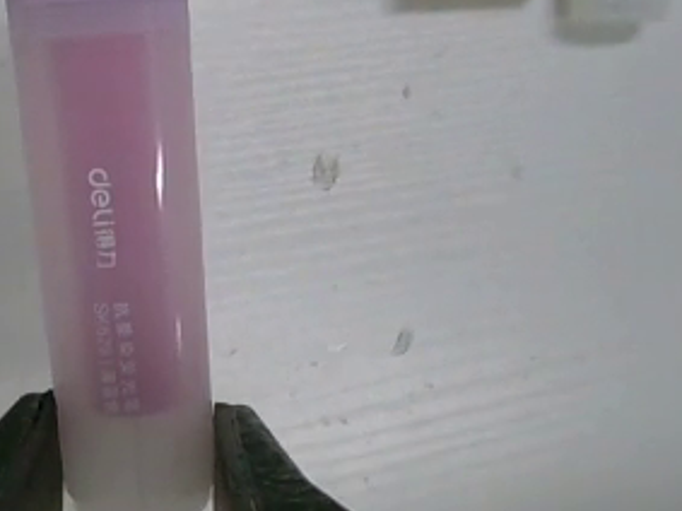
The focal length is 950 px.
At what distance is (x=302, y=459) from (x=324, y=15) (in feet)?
0.347

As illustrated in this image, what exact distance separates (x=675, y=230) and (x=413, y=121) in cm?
7.3

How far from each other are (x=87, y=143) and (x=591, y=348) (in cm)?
16.6

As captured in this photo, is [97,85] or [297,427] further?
[297,427]

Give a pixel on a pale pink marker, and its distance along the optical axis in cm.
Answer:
(104, 160), 11.8 cm

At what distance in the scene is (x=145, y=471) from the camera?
0.432 ft

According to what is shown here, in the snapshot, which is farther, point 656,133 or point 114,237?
point 656,133

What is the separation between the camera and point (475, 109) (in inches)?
9.20

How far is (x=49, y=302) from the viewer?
0.126 m

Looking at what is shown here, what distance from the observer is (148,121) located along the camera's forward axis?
11.9 centimetres

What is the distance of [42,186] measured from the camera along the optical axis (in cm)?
12.0

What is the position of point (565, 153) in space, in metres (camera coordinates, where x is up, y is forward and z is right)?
(0.024, 0.241, 0.053)

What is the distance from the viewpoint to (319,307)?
230 mm

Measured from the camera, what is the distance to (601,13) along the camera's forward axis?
232 millimetres

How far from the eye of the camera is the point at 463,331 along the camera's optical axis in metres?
0.240

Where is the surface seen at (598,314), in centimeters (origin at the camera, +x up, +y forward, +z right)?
(-1.5, 24.8, 6.3)

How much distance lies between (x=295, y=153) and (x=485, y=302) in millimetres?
60
